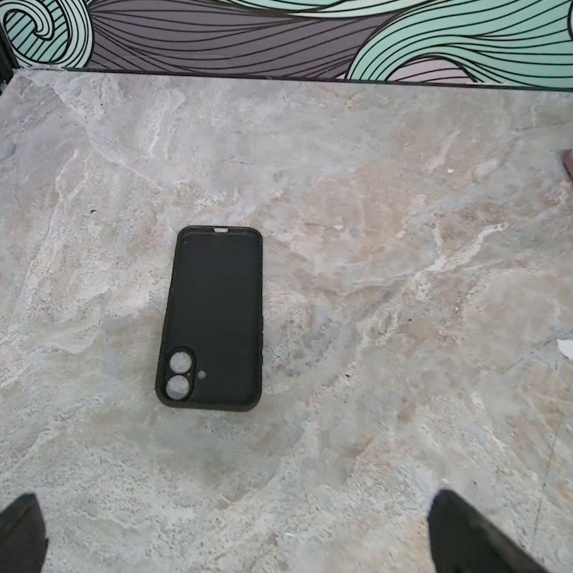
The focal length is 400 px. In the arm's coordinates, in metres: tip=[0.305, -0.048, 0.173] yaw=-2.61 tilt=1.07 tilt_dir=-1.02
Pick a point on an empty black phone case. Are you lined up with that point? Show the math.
Empty black phone case: at (214, 317)
Spot straight below the gripper: (235, 551)
Error right in the image ≈ -0.015 m
Error up in the image ≈ 0.144 m
Image right, in the arm's axes = (cos(yaw), sin(yaw)) = (cos(-2.61), sin(-2.61)) = (-0.862, -0.507)
Image up, in the arm's axes = (-sin(yaw), cos(yaw)) = (0.507, -0.862)
Move = error right × image right + error up × image up = -0.015 × (-0.862, -0.507) + 0.144 × (0.507, -0.862) = (0.086, -0.117) m
New position = tip + move = (0.305, -0.048) + (0.086, -0.117) = (0.391, -0.165) m
Distance to move = √(0.086² + (-0.117)²) = 0.145 m
Lined up (within 0.02 m)? 0.145 ≥ 0.02, so no
